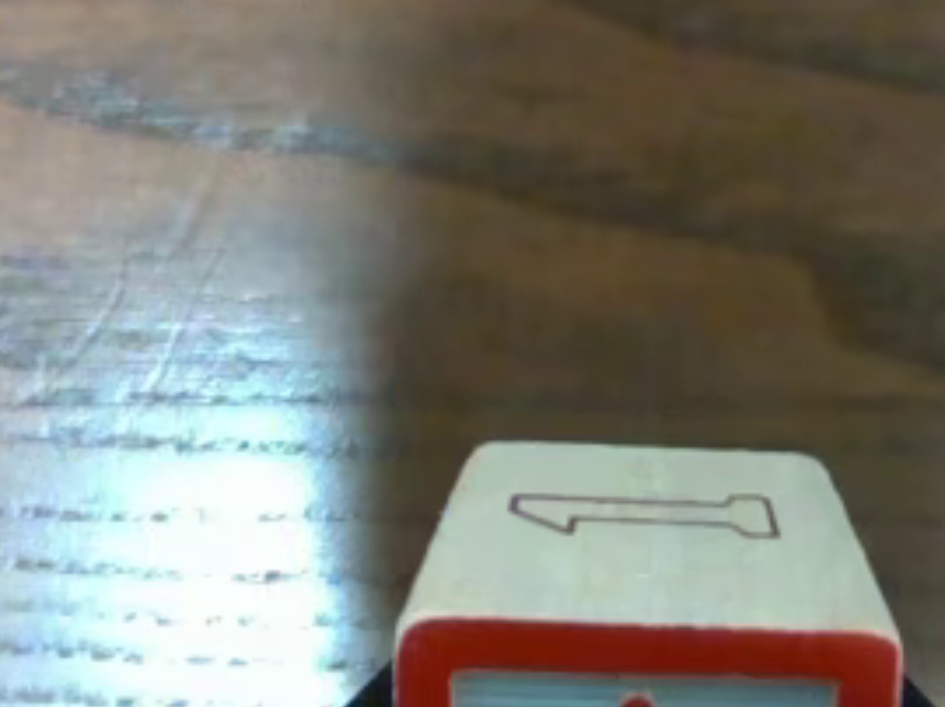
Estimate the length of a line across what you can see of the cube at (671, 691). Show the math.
Real size ≈ 3.0 cm
Edge pixels: (397, 691), (897, 691)
Size in pixels = 897 - 397 = 500 px
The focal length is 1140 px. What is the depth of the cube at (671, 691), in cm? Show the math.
Distance from the camera = focal length * real size / size in pixels = 1140 * 3.0 / 500 = 6.8 cm
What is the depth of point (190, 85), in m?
0.088
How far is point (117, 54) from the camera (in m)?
0.087
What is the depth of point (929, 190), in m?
0.090
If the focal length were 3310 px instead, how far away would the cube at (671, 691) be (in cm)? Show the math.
Distance from the camera = focal length * real size / size in pixels = 3310 * 3.0 / 500 = 19.9 cm
